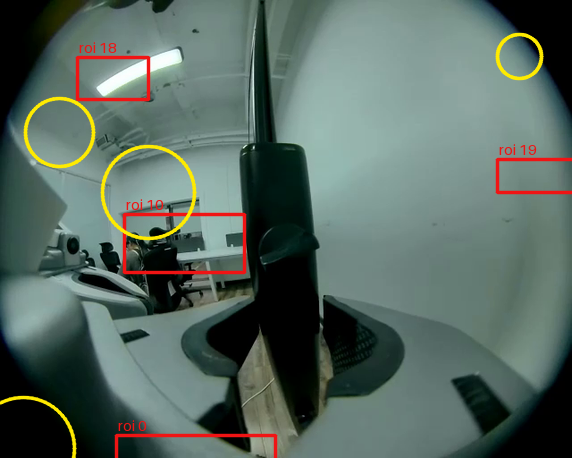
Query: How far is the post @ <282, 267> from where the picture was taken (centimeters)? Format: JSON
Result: {"estimate_cm": 7.3}
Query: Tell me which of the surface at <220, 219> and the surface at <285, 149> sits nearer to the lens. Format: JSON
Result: {"estimate": "surface at <285, 149>"}
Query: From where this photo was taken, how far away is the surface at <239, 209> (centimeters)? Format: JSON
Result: {"estimate_cm": 239.1}
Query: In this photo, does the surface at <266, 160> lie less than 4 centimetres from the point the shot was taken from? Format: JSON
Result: {"estimate": false}
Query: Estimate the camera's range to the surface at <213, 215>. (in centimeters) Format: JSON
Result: {"estimate_cm": 228.1}
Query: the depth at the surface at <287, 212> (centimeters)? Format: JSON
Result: {"estimate_cm": 7.6}
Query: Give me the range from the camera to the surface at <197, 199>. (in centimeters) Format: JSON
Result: {"estimate_cm": 224.2}
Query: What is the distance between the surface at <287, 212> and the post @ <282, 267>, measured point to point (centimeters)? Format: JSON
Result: {"estimate_cm": 3.1}
